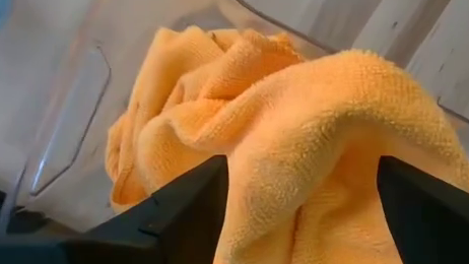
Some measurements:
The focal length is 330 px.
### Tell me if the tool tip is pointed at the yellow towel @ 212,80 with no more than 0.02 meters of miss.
No

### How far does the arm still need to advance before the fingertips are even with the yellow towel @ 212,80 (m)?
0.064 meters

